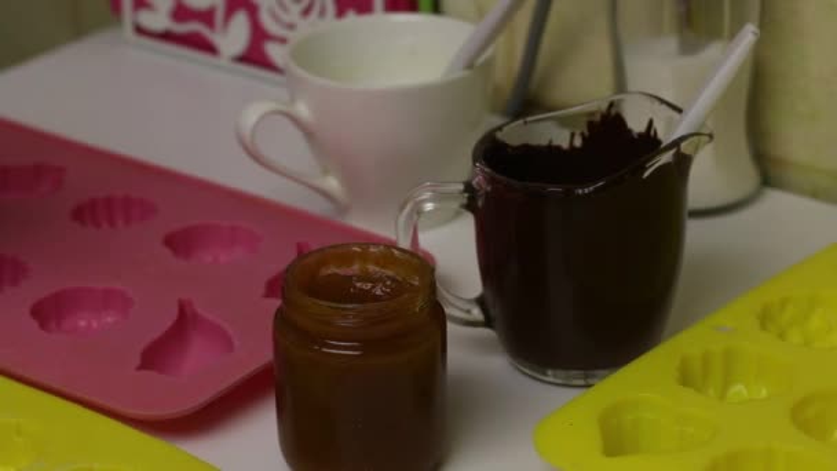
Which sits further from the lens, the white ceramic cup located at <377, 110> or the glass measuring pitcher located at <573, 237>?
The white ceramic cup.

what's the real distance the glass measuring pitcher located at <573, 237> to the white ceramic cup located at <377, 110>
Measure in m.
Around 0.150 m.

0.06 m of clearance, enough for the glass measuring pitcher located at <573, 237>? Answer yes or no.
No.

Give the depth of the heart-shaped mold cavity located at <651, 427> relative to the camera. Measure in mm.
Around 776 mm.

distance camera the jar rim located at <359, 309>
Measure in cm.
Around 74.4 cm.

